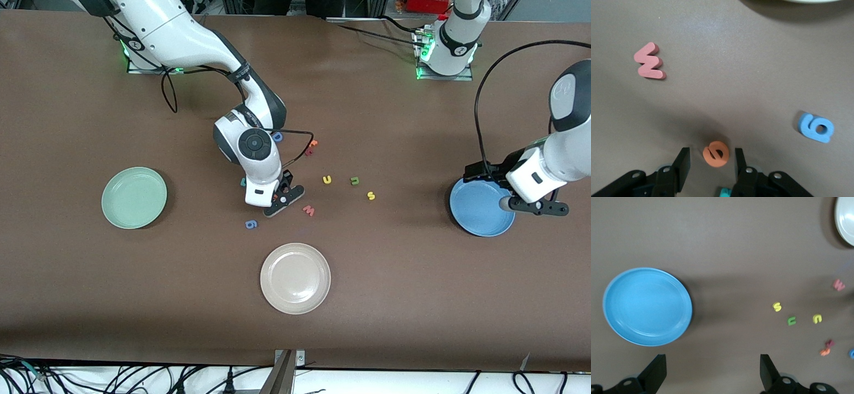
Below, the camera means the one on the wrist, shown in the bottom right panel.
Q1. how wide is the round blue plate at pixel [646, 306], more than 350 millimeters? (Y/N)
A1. N.

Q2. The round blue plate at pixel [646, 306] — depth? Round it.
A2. 39 centimeters.

